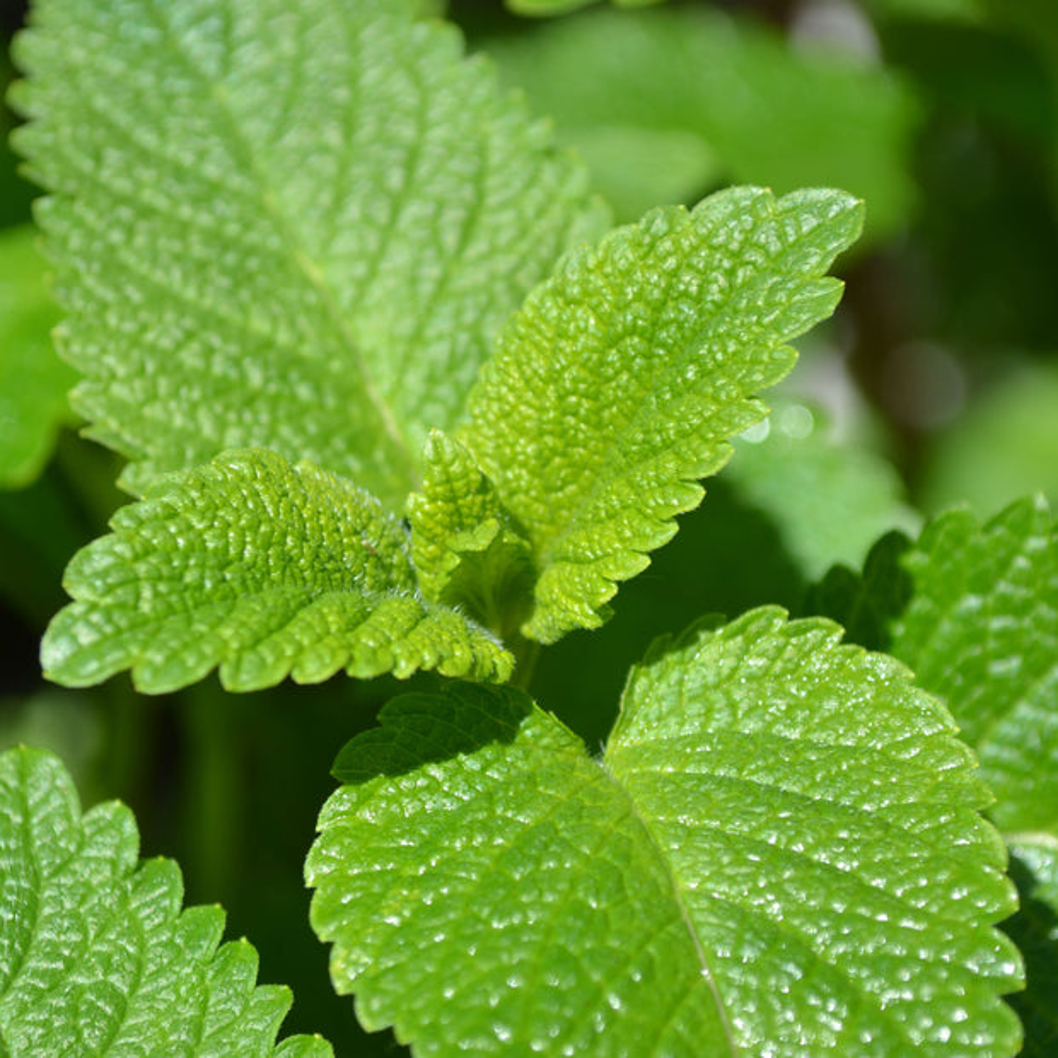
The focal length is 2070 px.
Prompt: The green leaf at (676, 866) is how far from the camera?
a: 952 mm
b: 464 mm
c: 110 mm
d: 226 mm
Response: c

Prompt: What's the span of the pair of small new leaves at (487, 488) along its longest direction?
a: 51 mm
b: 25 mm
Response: a

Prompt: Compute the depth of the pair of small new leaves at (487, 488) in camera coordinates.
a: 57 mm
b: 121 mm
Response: b

